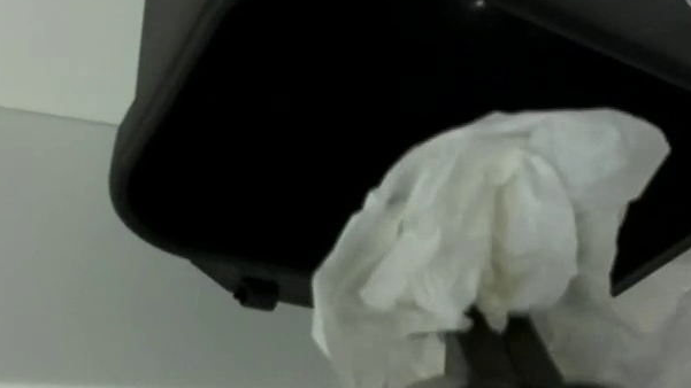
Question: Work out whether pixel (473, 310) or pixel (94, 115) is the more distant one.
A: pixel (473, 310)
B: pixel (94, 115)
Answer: B

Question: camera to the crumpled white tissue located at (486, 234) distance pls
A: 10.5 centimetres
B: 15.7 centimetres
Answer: B

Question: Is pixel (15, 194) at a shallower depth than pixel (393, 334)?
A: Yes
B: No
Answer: B

